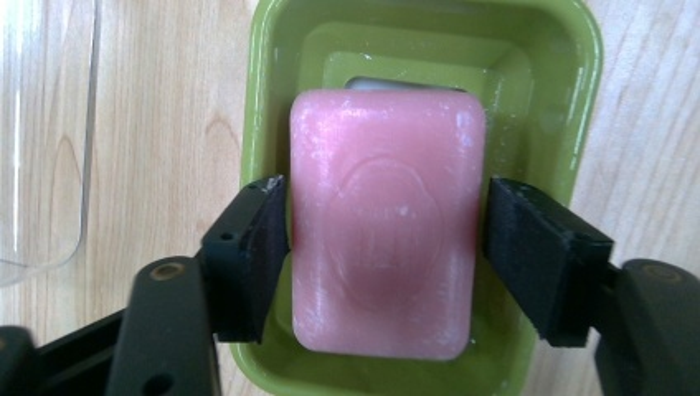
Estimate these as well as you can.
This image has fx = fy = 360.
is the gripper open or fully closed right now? it's open, with its jaws on either side of the soap.
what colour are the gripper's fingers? black or dark grey
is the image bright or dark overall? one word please bright
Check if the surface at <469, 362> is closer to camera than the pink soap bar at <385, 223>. no
